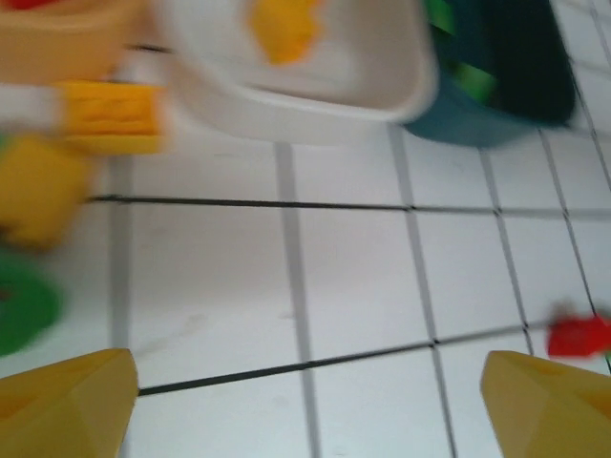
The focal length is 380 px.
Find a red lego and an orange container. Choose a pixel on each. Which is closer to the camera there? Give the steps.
Red lego: at (578, 338), depth ~ 30.6 cm
Orange container: at (60, 40), depth ~ 16.1 cm
Compare the depths: 16.1 < 30.6
Answer: orange container
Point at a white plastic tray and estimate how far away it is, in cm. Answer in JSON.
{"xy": [368, 73], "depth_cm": 28.4}
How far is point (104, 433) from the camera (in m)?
0.081
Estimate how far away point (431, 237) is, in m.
0.290
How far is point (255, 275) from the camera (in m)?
0.224
